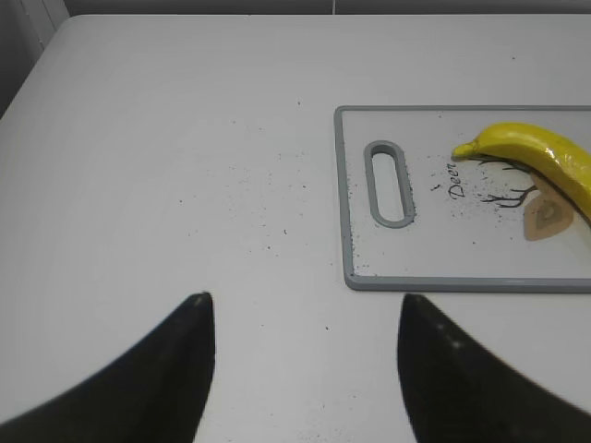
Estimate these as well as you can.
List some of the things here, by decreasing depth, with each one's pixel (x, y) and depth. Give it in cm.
1. yellow banana: [566, 164]; 41.3 cm
2. gray cutting board: [456, 240]; 39.7 cm

